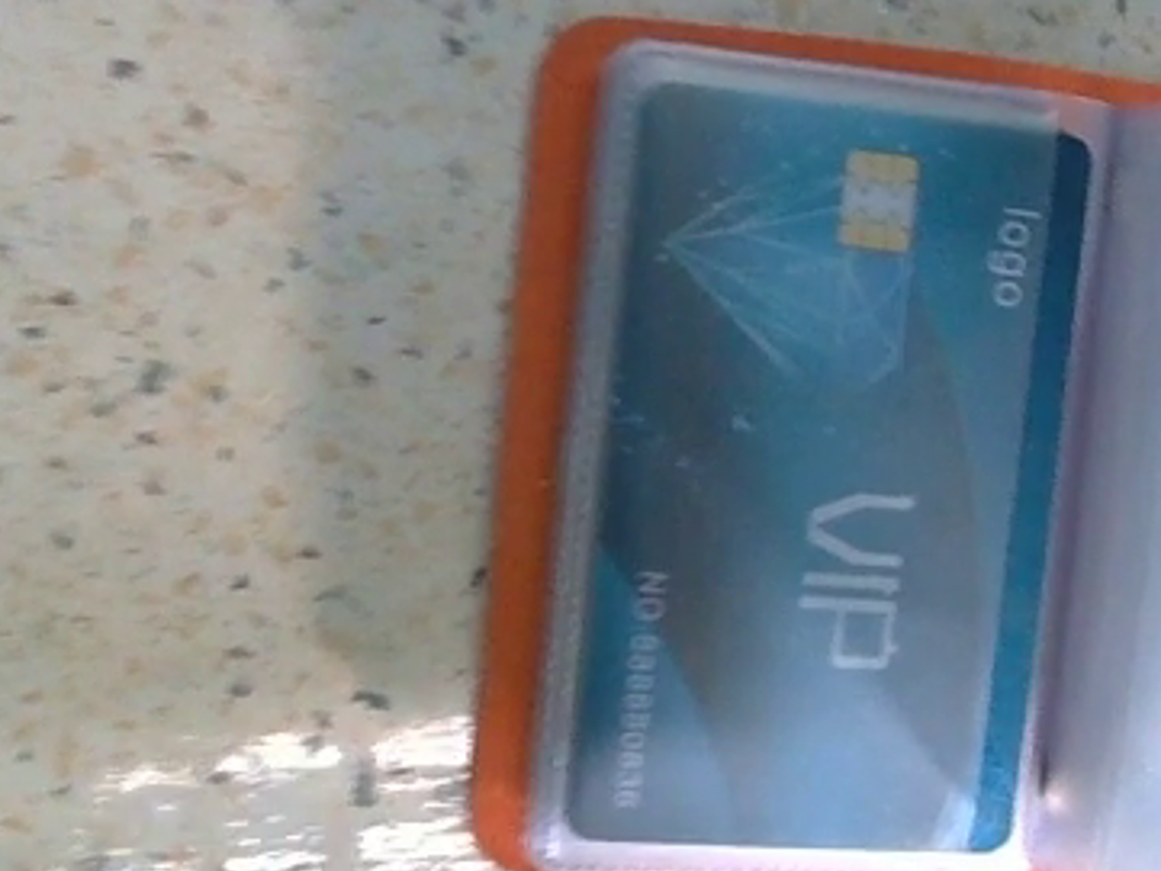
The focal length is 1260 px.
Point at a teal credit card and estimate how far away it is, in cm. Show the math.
Pixel: (831, 274)
Edges: (772, 851), (854, 74)
Span in pixels = √((854 − 772)² + (851 − 74)²) = 781 px
Physical span ≈ 9.0 cm
Depth = focal length × physical span ÷ span in pixels = 1260 × 9.0 ÷ 781 = 14.5 cm
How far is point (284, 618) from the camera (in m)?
0.145
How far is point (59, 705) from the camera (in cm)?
14.2
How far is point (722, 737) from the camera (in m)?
0.142
